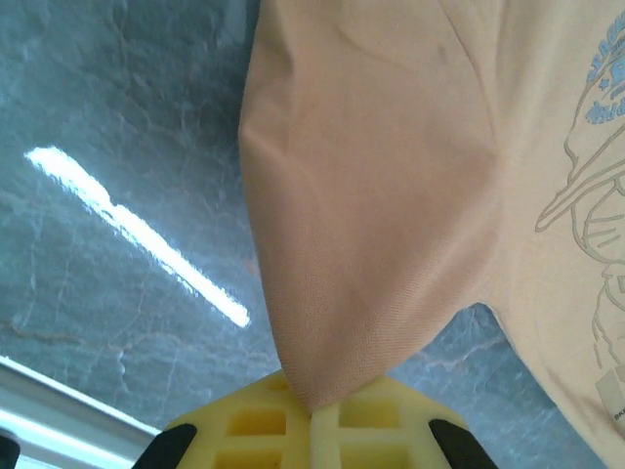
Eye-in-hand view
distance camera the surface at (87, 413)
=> The distance from the camera to the surface at (87, 413) is 16.1 centimeters.
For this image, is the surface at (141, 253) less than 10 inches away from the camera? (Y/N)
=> Y.
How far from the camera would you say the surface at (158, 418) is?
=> The surface at (158, 418) has a depth from the camera of 17.2 centimeters.
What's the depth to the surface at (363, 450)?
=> The camera sees the surface at (363, 450) at a depth of 6.1 centimeters.
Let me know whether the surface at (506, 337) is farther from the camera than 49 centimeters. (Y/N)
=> N.
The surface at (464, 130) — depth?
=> The range from the camera to the surface at (464, 130) is 15.1 centimeters.
